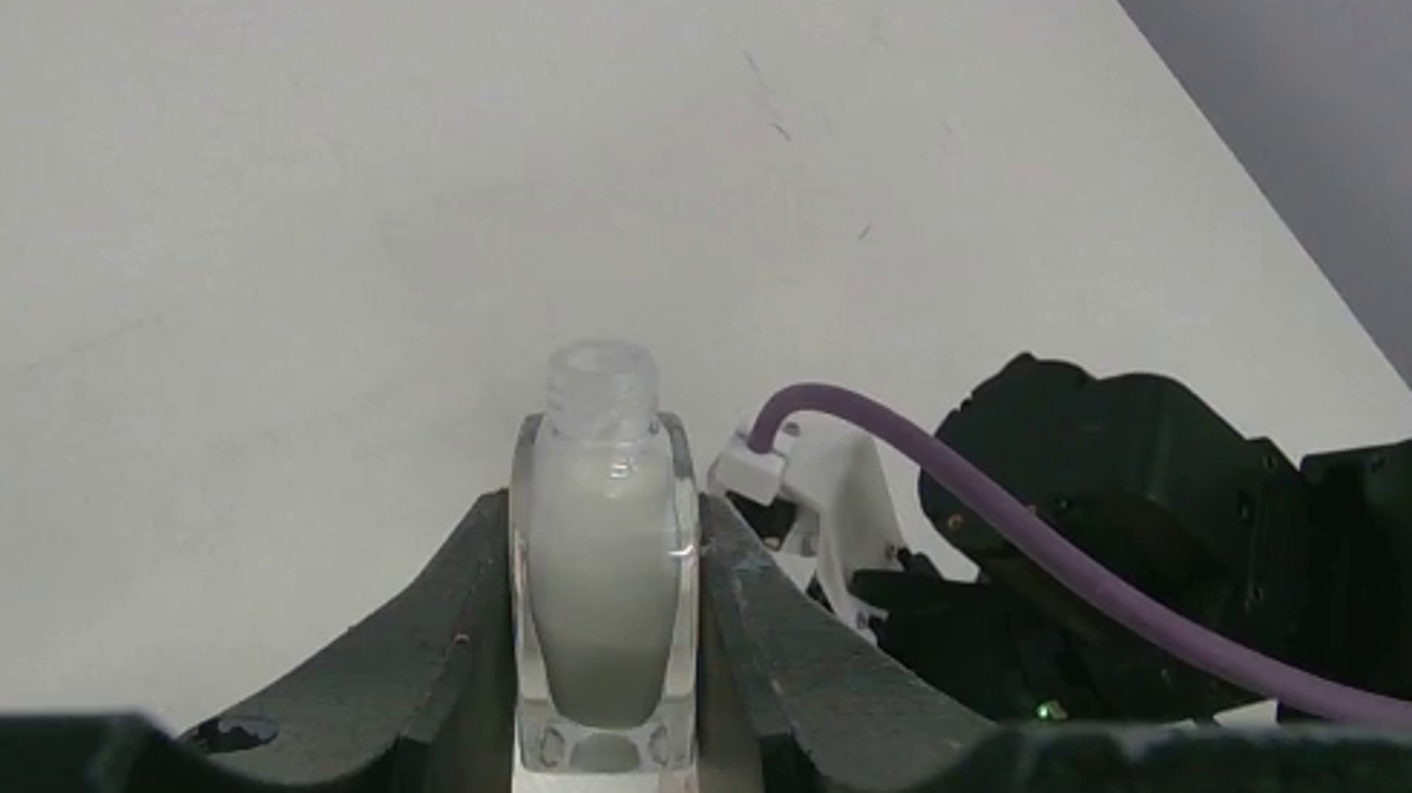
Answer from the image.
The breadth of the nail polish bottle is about 0.7in.
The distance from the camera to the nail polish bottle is 4.4in.
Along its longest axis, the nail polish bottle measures 1.8in.
